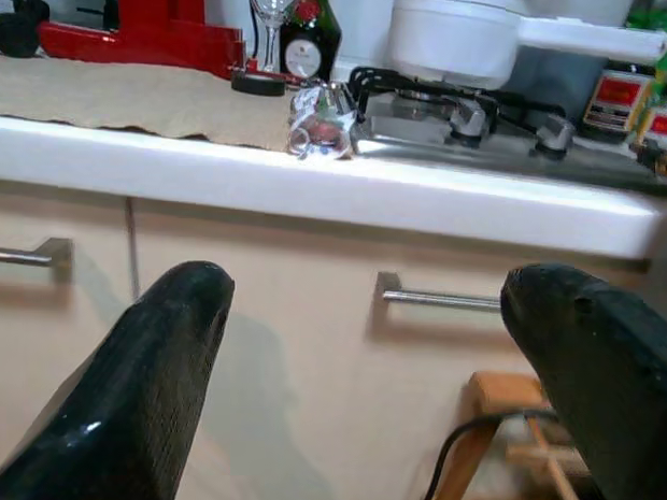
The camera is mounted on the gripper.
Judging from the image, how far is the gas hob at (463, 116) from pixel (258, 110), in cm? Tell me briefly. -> The direct distance between the gas hob at (463, 116) and pixel (258, 110) works out to 19.1 centimeters.
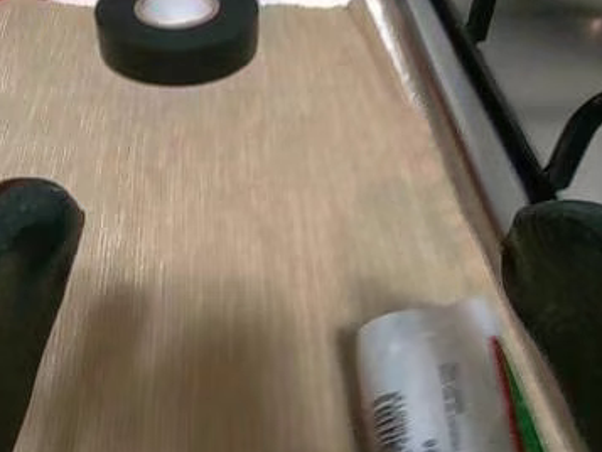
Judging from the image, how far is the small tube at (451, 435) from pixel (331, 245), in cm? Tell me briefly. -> The direct distance between the small tube at (451, 435) and pixel (331, 245) works out to 7.5 centimeters.
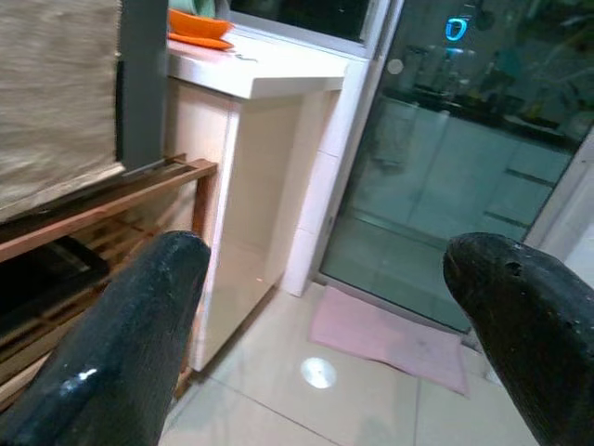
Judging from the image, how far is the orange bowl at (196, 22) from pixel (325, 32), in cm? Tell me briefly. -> The direct distance between the orange bowl at (196, 22) and pixel (325, 32) works out to 38.4 centimeters.
